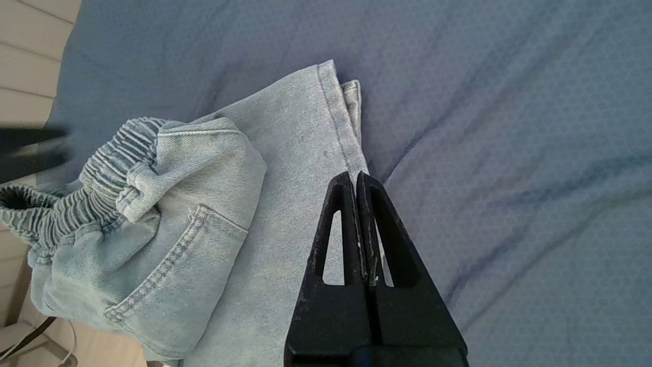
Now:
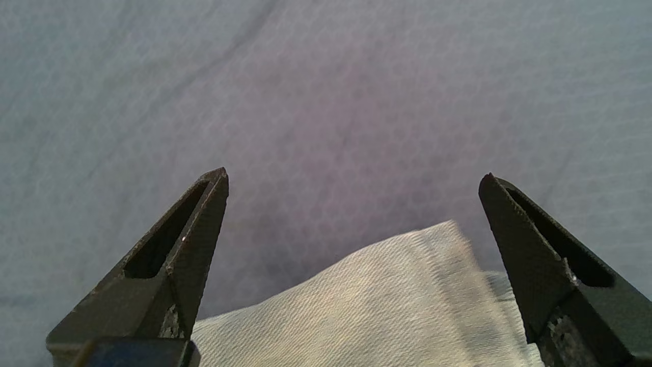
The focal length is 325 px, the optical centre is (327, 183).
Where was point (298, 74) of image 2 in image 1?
out of view
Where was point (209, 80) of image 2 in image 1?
out of view
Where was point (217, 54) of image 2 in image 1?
out of view
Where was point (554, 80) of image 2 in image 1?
out of view
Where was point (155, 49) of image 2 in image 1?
out of view
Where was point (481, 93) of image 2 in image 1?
out of view
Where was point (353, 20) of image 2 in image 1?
out of view
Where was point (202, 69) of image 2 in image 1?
out of view
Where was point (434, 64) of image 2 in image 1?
out of view
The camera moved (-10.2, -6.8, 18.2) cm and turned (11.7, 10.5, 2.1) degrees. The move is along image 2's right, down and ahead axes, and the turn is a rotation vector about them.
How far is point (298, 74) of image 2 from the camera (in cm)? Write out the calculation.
Same point in image 1: out of view, so can't triangulate
Depth by eye ≈ 16.9 cm
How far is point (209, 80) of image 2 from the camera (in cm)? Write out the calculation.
Same point in image 1: out of view, so can't triangulate
Depth by eye ≈ 17.2 cm
